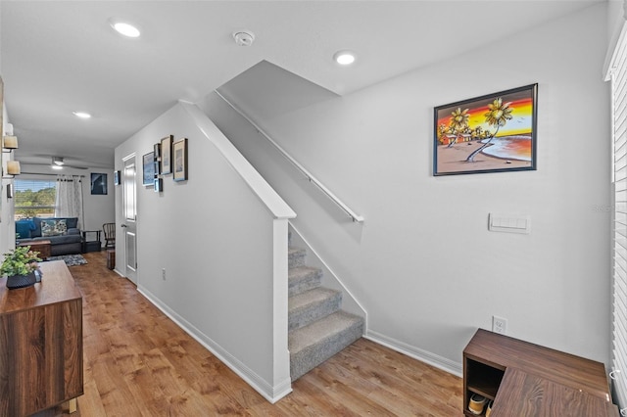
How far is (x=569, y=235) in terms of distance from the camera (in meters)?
1.62

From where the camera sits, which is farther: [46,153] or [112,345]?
[46,153]

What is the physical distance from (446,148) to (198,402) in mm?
2316

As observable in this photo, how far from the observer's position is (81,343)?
1.72 meters

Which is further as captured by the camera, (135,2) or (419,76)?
(419,76)

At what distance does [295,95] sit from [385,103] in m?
1.02

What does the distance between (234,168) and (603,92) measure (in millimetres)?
2201

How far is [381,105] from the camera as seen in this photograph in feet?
7.90

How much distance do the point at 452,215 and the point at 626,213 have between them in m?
0.96

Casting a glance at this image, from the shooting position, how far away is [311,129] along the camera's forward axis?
2.98m

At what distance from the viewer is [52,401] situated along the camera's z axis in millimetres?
1630

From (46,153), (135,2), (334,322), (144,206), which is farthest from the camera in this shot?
(46,153)

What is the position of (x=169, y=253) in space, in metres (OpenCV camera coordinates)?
(-1.54, 0.48, 3.15)

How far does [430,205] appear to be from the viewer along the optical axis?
2166 mm

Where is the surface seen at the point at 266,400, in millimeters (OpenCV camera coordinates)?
(-289, 1195, 1820)

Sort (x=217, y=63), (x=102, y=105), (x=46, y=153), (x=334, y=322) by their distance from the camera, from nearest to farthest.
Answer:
(x=217, y=63)
(x=334, y=322)
(x=102, y=105)
(x=46, y=153)

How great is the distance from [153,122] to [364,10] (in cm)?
301

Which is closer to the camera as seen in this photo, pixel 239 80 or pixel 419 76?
pixel 419 76

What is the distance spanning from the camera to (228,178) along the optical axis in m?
2.26

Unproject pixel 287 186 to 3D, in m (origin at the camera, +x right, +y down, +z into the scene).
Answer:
(-0.29, -0.25, 3.27)

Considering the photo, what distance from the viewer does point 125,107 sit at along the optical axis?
10.0 feet

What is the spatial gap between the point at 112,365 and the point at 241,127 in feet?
9.18

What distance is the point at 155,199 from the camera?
3.50 metres
